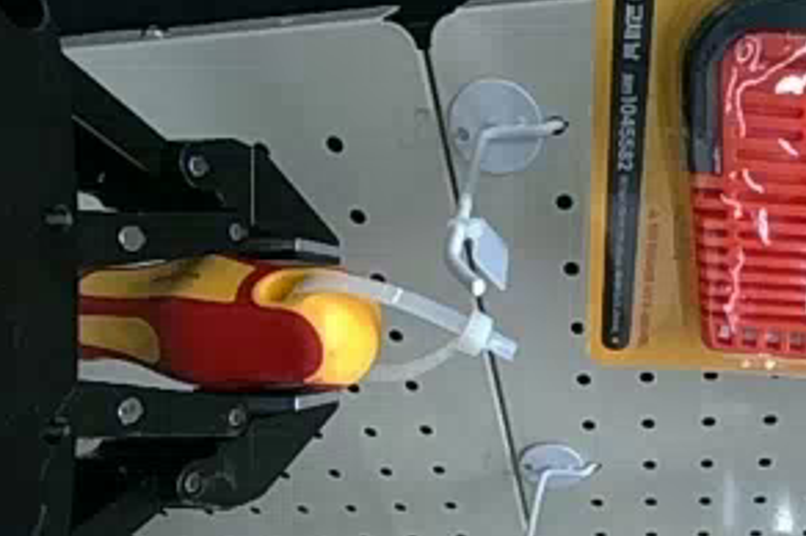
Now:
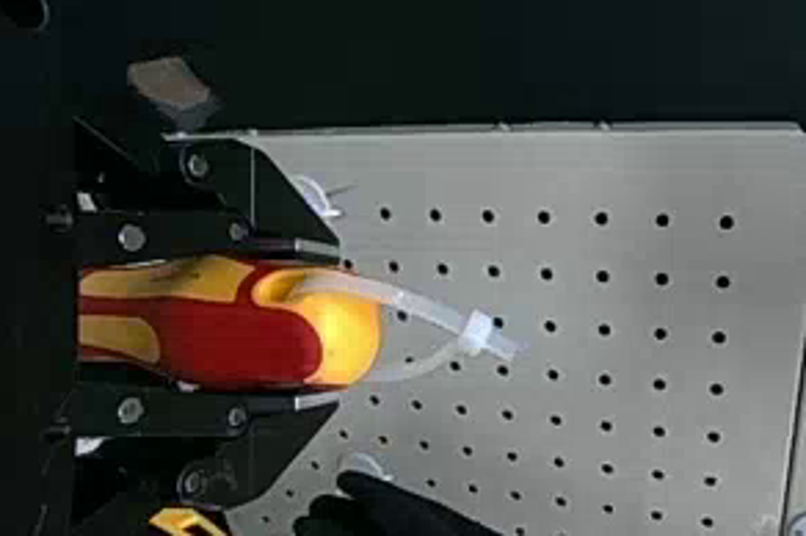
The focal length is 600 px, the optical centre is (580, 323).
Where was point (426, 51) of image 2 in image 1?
out of view
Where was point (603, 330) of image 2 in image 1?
hidden
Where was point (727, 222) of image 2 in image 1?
[336, 144]
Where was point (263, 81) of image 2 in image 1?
out of view
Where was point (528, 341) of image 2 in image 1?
hidden
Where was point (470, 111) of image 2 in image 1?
out of view
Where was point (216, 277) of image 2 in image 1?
moved
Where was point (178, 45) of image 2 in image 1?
out of view
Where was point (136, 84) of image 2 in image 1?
out of view
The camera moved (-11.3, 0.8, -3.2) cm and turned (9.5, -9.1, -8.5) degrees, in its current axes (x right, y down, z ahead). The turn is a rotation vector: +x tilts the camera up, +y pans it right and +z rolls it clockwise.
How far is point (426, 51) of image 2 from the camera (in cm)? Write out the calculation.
In image 1: out of view, so can't triangulate
Depth by eye ≈ 30.2 cm
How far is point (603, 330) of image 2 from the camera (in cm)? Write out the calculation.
In image 1: hidden, so can't triangulate
Depth by eye ≈ 31.1 cm
